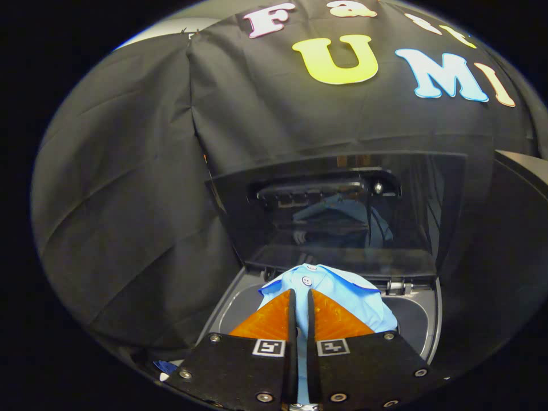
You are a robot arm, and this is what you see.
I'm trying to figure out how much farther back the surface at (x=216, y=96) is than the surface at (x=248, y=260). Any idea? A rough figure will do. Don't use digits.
two hundred sixty millimetres
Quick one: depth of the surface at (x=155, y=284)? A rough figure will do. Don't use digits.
five hundred seventy-six millimetres
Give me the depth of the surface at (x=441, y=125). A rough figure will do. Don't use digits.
four hundred twelve millimetres
